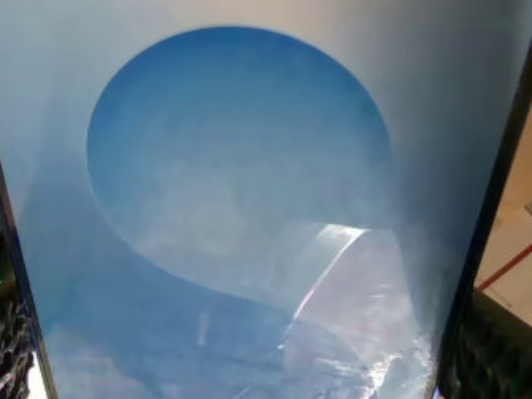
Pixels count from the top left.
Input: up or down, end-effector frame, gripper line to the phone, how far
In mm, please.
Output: 57mm up.
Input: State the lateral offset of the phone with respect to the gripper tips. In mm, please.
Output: For the phone: 3mm right.
